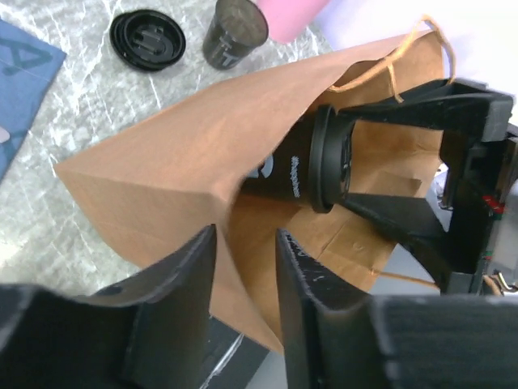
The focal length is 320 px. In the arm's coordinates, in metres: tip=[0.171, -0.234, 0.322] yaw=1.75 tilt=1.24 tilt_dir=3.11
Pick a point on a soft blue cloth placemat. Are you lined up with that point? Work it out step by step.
Soft blue cloth placemat: pixel (31, 62)
Going straight down, the gripper lands at: (128, 270)
Error right in the image ~ -0.150 m
Error up in the image ~ 0.246 m
Image right, in the arm's axes = (cos(yaw), sin(yaw)) = (cos(1.75), sin(1.75)) = (-0.178, 0.984)
Image up, in the arm's axes = (-sin(yaw), cos(yaw)) = (-0.984, -0.178)
Move = error right * image right + error up * image up = -0.150 * (-0.178, 0.984) + 0.246 * (-0.984, -0.178) = (-0.215, -0.191) m
Goal = tip + move = (0.171, -0.234) + (-0.215, -0.191) = (-0.044, -0.425) m
Distance to move = sqrt((-0.215)**2 + (-0.191)**2) = 0.288 m
Lined up (within 0.02 m)? 0.288 >= 0.02, so no
